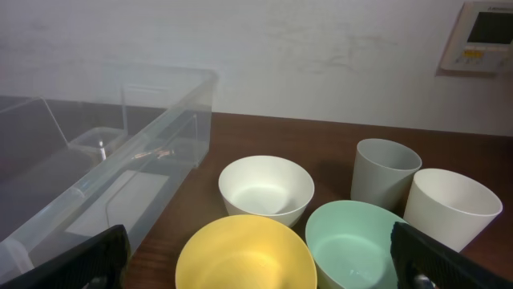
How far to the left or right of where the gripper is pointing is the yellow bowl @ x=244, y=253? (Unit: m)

0.011 metres to the left, more or less.

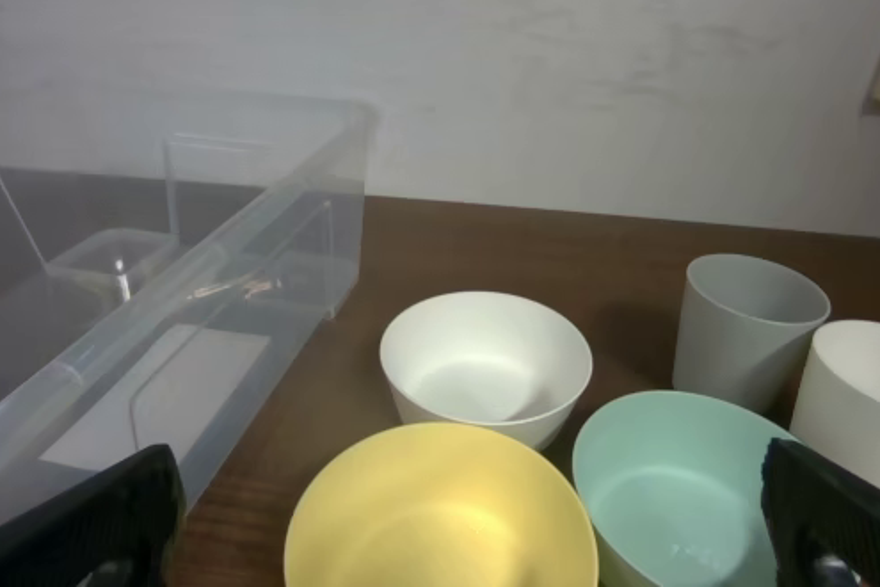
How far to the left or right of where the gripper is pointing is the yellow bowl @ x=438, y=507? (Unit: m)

0.011 metres to the left, more or less.

